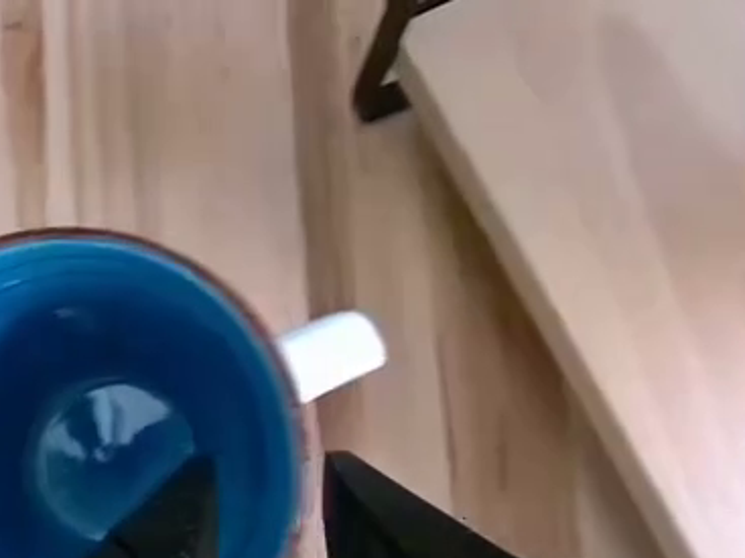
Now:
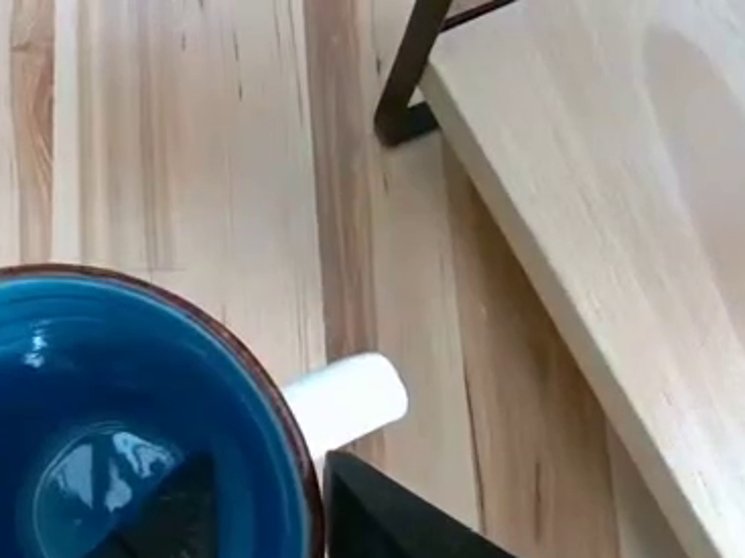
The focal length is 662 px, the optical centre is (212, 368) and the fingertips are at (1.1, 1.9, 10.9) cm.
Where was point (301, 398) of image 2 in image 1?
[290, 352]
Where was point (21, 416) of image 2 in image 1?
[32, 375]
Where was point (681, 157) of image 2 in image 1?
[632, 138]
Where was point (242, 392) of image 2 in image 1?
[241, 345]
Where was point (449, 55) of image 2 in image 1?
[421, 38]
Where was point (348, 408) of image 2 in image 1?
[330, 361]
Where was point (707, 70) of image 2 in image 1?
[656, 58]
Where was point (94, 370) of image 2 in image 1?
[101, 328]
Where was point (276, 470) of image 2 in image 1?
[269, 419]
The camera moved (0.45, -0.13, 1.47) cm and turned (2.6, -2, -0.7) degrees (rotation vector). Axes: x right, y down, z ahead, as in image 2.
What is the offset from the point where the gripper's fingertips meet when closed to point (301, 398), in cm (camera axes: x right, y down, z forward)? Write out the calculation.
Same point in image 1: (290, 352)
Lens distortion: small, but there's too little parallax to triangulate reliably
Depth by eye ≈ 12.6 cm
Right of the camera = (x - centre x) * depth / focal length = (301 - 212) * 12.6 / 662 = 1.7 cm
Down from the camera = (y - centre y) * depth / focal length = (398 - 368) * 12.6 / 662 = 0.6 cm
From the fingertips = (right, down, depth) - fingertips = (1.7, 0.6, 12.6) - (1.1, 1.9, 10.9) = (0.6, -1.3, 1.7) cm
Would closing now pinch that exact spot? no
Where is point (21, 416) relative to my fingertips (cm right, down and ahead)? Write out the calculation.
Same point in image 1: (32, 375)
Lens distortion: small
Corrected for the turn = (32, 375) rotated by (-2.6, 2, 0.7) degrees = (56, 403)
Disparity in x = 56 - 21 = 35 px
Pixels from centre = 56 - 212 = -156 px
Depth = (focal length * move right - pixels from centre * move ahead) / disparity = (662 * 0.45 - (-156) * 1.47) / 35 = (297.9 - (-229.32)) / 35 = 527.22 / 35 = 15.1 cm
Right of the camera = (x - centre x) * depth / focal length = (21 - 212) * 15.1 / 662 = -4.4 cm
Down from the camera = (y - centre y) * depth / focal length = (416 - 368) * 15.1 / 662 = 1.1 cm
From the fingertips = (right, down, depth) - fingertips = (-4.4, 1.1, 15.1) - (1.1, 1.9, 10.9) = (-5.5, -0.8, 4.2) cm
Would closing now pinch that exact spot? no
